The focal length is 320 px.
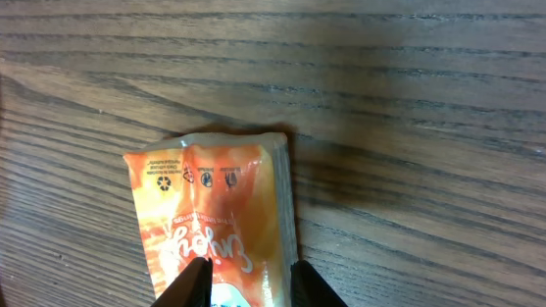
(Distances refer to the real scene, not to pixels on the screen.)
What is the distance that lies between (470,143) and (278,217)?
63 mm

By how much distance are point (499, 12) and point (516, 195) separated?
0.054 metres

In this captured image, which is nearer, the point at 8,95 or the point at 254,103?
the point at 254,103

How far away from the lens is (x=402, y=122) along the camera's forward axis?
0.337 ft

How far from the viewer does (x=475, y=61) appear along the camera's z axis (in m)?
0.094

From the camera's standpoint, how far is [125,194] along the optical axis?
0.133 metres

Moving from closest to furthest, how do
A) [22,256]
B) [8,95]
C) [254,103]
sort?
[254,103] → [8,95] → [22,256]

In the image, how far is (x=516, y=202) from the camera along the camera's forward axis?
10.2cm

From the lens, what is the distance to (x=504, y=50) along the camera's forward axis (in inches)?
3.64

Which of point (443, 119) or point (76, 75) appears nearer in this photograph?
point (443, 119)

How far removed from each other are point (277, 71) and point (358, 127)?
3.3cm

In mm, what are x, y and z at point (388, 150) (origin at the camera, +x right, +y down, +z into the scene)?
(38, -1, 106)

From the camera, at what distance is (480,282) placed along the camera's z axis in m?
0.110

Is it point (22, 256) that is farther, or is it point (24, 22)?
point (22, 256)

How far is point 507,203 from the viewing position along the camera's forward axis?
10.2 centimetres

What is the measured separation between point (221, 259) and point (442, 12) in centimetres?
9.6

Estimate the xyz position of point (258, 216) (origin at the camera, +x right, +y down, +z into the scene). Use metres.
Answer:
(-0.004, 0.018, 0.089)

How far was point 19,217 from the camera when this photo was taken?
0.152 meters

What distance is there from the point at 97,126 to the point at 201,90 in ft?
0.165

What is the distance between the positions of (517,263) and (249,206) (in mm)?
90

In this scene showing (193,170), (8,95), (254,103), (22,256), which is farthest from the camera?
(22,256)

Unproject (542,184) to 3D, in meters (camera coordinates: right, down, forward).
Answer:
(0.080, 0.009, 0.099)

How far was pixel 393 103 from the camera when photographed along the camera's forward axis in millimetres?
102
